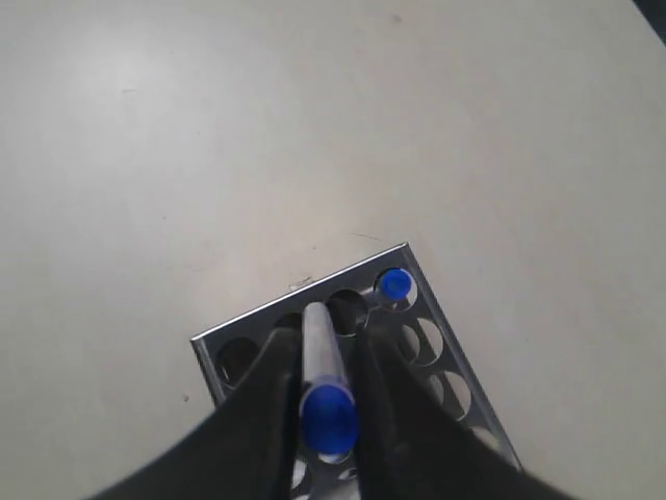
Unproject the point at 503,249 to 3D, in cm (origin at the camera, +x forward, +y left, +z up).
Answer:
(34.6, -11.5, -1.4)

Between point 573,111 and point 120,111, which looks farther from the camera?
point 573,111

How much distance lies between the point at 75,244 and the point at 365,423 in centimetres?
27.8

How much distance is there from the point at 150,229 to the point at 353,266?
0.495 ft

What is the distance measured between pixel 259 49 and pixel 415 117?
0.405 feet

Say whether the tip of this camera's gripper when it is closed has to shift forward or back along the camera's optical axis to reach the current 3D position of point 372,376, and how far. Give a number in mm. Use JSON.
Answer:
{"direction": "back", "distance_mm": 27}

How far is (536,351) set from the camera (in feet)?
1.07

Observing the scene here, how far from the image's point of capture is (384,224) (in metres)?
0.34

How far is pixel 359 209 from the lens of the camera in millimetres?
344

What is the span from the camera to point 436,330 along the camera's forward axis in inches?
9.39

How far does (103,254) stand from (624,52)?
1.345 ft

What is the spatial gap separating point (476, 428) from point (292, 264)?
0.15 m

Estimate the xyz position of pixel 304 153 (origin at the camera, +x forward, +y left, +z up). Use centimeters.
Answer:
(35.3, 1.9, 5.1)

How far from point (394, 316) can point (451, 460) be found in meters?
0.17

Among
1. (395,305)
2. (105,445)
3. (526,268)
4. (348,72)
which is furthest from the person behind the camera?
(348,72)

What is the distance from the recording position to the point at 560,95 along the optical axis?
0.39 metres

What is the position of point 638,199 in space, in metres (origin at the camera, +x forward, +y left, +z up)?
(0.367, -0.217, 0.020)

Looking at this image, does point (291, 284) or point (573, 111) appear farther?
point (573, 111)

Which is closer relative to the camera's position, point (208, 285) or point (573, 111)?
point (208, 285)

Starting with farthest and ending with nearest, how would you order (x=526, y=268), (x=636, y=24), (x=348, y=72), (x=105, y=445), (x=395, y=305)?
1. (x=636, y=24)
2. (x=348, y=72)
3. (x=526, y=268)
4. (x=105, y=445)
5. (x=395, y=305)

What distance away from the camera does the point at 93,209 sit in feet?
1.07

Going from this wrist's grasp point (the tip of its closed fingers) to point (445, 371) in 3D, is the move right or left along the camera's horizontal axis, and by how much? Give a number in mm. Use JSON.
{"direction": "right", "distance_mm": 52}

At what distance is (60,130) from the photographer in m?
0.34

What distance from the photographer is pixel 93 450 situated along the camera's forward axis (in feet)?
0.94

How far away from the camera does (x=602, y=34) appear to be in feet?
1.34

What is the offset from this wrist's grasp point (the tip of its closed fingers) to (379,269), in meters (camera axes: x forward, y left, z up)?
(0.123, -0.023, 0.012)

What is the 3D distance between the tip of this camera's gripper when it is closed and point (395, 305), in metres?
0.12
